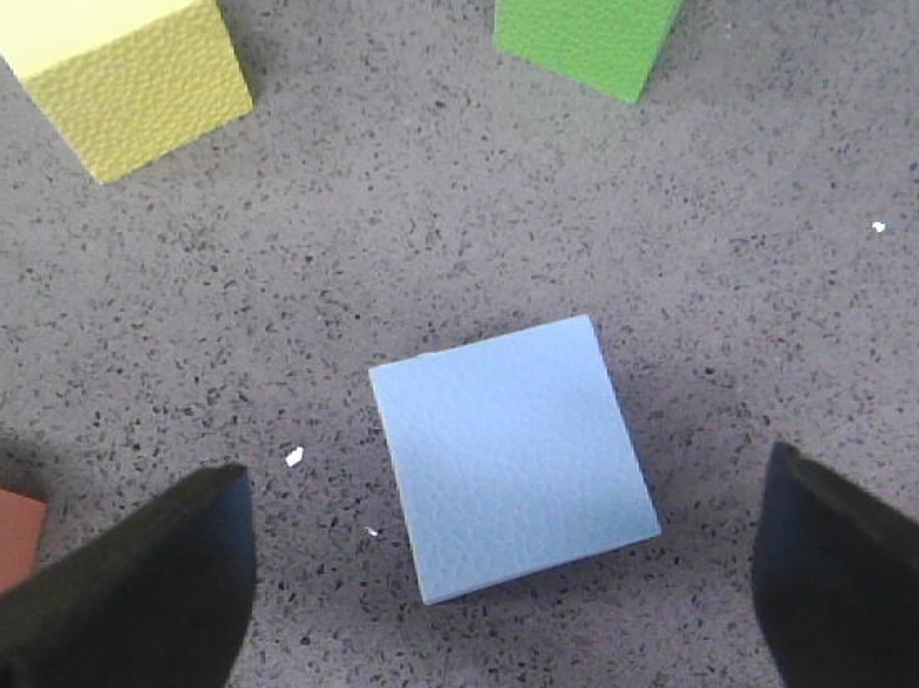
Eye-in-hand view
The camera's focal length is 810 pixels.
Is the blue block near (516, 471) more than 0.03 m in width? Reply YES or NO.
YES.
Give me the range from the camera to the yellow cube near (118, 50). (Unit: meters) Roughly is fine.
Around 0.24 m.
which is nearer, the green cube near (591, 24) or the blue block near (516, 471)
The blue block.
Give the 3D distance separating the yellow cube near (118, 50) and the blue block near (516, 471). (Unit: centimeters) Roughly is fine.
Around 17 cm.
